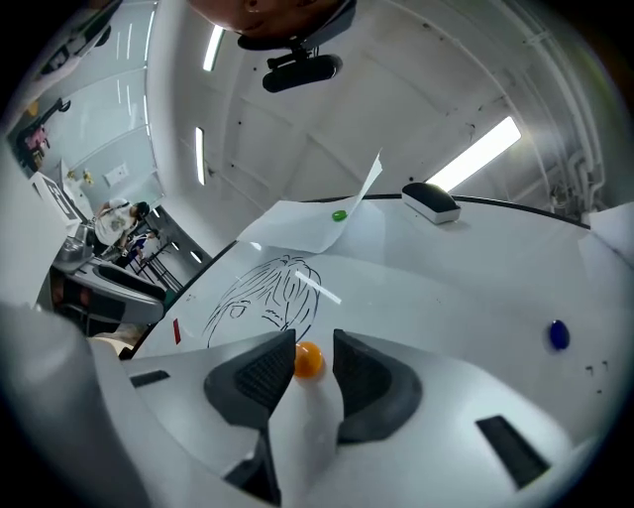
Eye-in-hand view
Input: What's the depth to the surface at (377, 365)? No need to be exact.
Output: Approximately 6 cm
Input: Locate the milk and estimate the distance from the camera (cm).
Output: Not in this picture
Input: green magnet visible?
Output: Yes
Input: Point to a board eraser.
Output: (431, 201)
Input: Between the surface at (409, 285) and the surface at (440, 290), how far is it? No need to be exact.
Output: Approximately 3 cm
